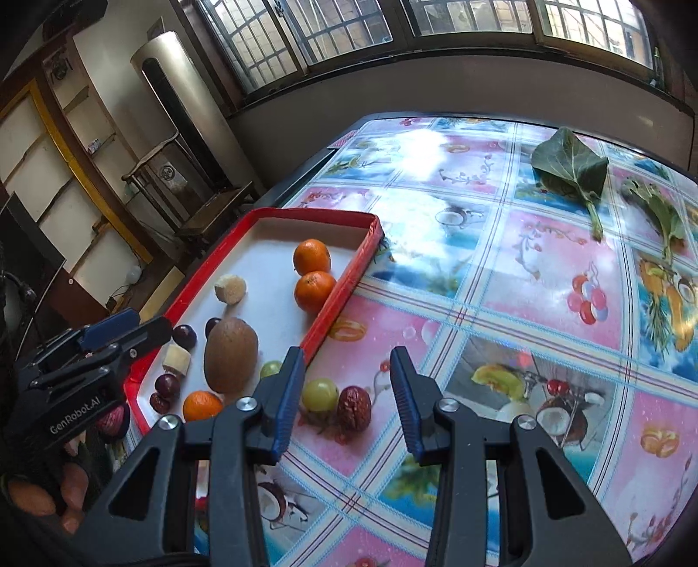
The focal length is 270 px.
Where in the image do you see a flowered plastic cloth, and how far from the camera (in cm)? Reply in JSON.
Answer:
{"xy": [524, 305], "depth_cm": 16.1}

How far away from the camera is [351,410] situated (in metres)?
0.15

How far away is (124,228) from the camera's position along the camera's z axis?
1.32 metres

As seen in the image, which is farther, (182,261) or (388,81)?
(182,261)

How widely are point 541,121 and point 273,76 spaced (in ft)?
5.89

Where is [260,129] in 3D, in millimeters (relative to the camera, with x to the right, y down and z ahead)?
(-570, -1047, 1489)

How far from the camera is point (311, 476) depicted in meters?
0.14

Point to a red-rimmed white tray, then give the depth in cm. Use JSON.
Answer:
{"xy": [349, 279], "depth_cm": 20.2}

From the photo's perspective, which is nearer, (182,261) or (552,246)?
(552,246)

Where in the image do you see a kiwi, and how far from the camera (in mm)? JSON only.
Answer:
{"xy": [230, 360], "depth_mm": 178}

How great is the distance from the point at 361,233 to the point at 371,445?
18.6 centimetres

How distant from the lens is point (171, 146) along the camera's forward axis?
1.17m

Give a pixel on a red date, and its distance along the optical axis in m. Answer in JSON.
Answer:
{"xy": [354, 408], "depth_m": 0.148}

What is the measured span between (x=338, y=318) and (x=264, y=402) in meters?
0.14

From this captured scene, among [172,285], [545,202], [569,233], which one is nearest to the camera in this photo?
[569,233]

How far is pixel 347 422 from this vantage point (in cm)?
14.6

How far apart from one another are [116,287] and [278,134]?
1.57 metres

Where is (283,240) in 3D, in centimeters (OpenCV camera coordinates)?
(-7.4, -5.6, 30.8)

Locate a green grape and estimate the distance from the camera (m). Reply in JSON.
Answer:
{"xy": [319, 395], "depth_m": 0.159}

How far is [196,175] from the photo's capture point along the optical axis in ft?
4.44

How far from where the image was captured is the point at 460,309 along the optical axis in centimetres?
18.1

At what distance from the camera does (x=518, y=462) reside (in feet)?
0.16
